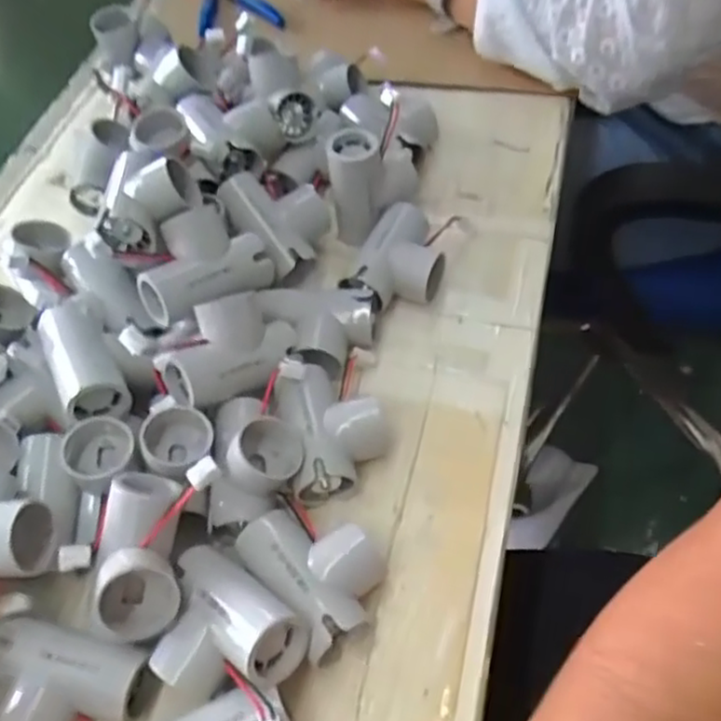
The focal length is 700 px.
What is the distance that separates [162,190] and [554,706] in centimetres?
33.3

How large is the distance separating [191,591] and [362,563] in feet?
0.27

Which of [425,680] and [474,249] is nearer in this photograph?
[425,680]

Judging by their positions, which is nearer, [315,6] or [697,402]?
[315,6]

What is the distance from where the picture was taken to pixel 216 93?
52.9cm

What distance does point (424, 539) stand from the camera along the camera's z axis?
37.0cm

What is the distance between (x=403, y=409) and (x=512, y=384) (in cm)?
6.9

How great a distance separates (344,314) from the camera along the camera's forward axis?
0.43 metres

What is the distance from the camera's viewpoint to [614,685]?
0.27 m

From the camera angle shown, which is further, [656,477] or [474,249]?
[656,477]

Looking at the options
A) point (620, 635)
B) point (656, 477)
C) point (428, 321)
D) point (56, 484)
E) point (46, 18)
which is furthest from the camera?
point (46, 18)

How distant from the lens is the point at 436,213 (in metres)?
0.51

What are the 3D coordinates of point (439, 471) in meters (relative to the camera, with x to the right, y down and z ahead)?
(0.045, 0.063, 0.392)

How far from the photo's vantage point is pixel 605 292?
0.80m

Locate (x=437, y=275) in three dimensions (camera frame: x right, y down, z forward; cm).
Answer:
(4.9, -5.4, 44.9)

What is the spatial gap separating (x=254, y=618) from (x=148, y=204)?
0.24 metres

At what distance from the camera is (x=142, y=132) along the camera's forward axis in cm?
46.5

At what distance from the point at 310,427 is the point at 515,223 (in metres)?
0.22

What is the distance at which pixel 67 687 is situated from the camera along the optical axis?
31.7cm

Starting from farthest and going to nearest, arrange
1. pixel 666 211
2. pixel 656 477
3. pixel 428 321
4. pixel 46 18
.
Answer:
pixel 46 18, pixel 656 477, pixel 666 211, pixel 428 321

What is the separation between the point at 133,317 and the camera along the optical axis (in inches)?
17.15

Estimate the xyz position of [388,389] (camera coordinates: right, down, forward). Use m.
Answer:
(0.017, 0.018, 0.422)

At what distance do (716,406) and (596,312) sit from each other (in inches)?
23.00
